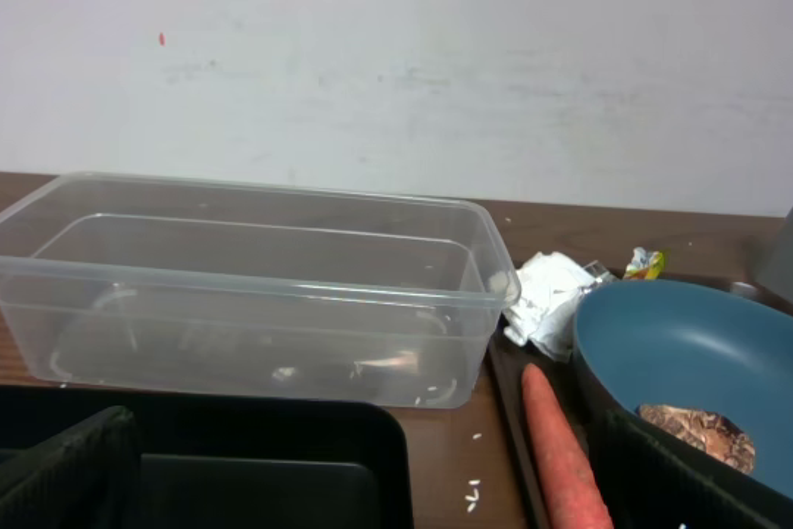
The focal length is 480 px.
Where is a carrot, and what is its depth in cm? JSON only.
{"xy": [566, 476], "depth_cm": 24.6}
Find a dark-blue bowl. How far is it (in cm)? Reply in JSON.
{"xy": [683, 346], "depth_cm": 37.1}
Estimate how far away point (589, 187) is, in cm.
62.2
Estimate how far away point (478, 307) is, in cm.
25.9
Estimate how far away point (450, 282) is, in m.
0.38
